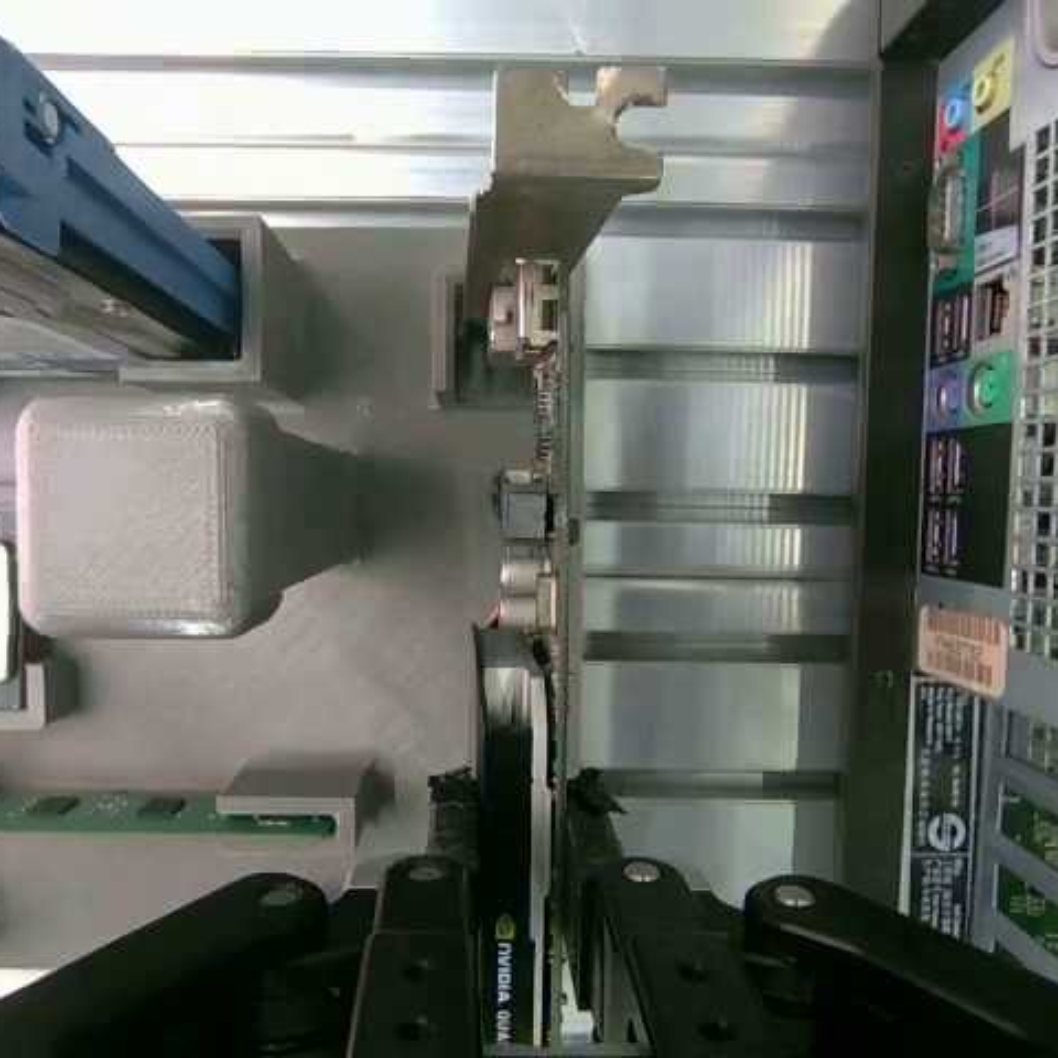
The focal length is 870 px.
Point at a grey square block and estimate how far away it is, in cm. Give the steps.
Pixel: (128, 510)
Edge pixels: (187, 393), (187, 638)
Span in pixels = 638 − 393 = 245 px
Physical span ≈ 2.9 cm
Depth = focal length × physical span ÷ span in pixels = 870 × 2.9 ÷ 245 = 10.3 cm
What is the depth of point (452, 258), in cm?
23.8
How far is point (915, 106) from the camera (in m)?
0.221
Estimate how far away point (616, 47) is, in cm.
23.8
